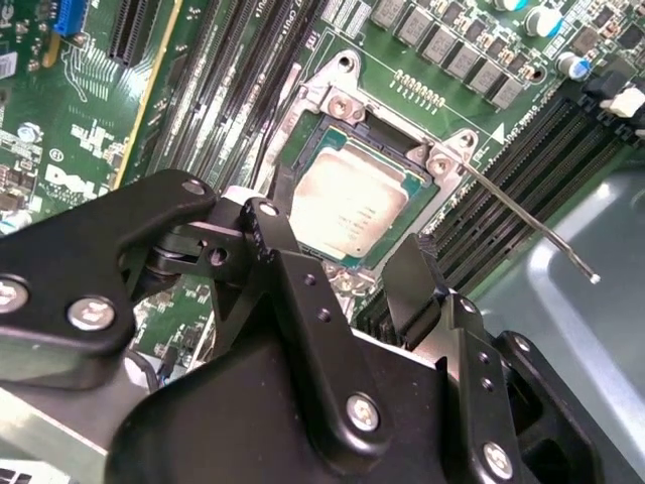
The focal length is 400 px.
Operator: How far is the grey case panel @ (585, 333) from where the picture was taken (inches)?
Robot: roughly 6.0 inches
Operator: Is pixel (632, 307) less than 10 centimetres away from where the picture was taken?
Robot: no
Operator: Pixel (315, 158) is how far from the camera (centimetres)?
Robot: roughly 15.4 centimetres
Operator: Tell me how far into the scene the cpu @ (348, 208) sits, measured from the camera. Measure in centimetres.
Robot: roughly 16.4 centimetres
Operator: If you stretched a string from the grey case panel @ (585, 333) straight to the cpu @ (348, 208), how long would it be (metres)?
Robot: roughly 0.104 metres
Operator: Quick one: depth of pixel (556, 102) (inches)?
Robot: roughly 5.8 inches
